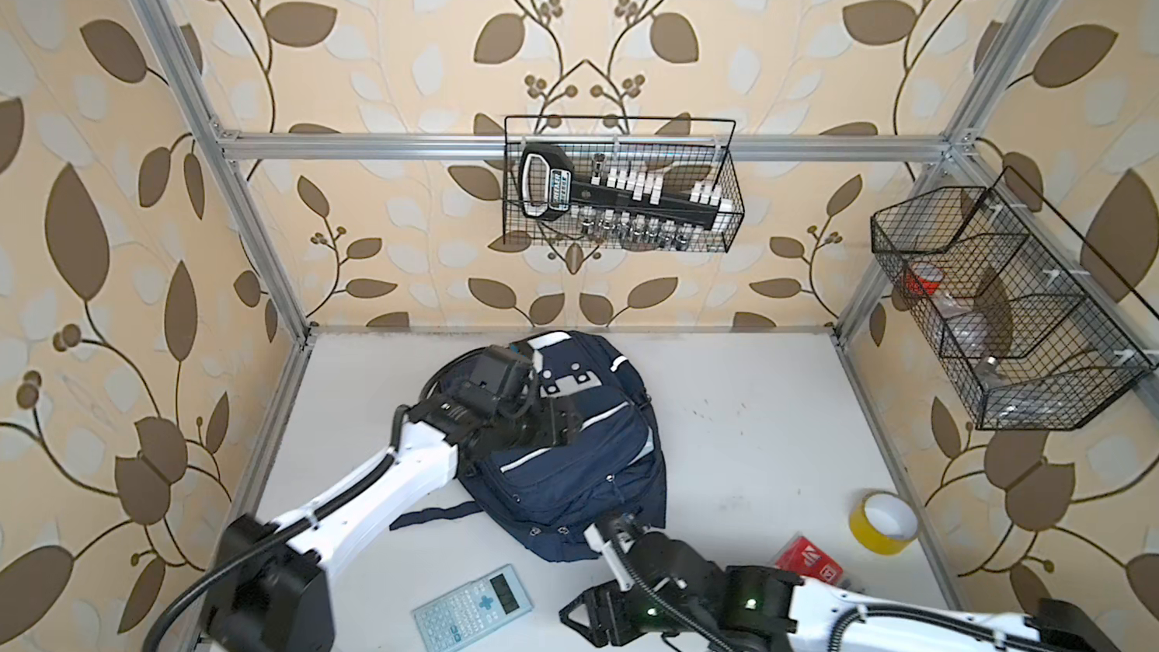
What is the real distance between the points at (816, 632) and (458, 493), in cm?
59.1
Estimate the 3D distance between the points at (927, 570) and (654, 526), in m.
0.425
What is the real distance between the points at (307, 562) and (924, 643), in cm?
50.3
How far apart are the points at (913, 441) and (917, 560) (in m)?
0.251
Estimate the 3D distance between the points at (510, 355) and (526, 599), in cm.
41.2
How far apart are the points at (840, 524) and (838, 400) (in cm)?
28.9
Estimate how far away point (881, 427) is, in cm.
112.7
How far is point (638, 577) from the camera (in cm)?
56.3
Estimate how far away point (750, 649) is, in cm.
54.1
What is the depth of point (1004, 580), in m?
0.844
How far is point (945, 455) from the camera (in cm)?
97.1
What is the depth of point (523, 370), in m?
0.661
